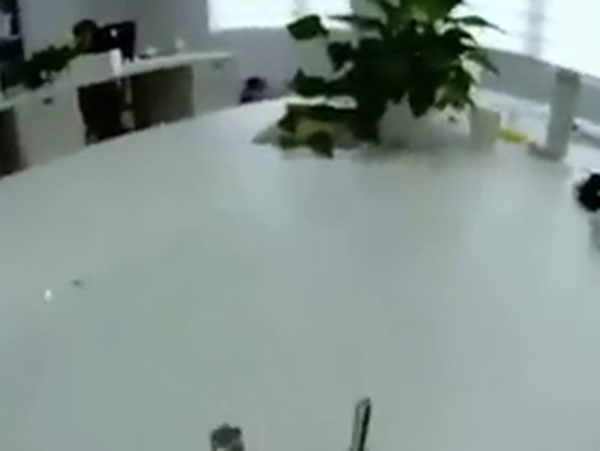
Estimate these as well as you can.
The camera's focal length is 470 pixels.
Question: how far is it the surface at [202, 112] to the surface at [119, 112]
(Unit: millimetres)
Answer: Around 1013 millimetres, point to point.

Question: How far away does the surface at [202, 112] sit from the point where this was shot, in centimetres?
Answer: Roughly 336.4 centimetres from the viewpoint.

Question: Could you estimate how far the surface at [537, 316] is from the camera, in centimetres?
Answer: Approximately 43.3 centimetres.

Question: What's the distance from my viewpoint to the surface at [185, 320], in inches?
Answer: The camera is 16.6 inches from the surface at [185, 320].

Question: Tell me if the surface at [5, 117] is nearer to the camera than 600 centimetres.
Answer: yes

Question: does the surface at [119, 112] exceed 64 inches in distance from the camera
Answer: yes

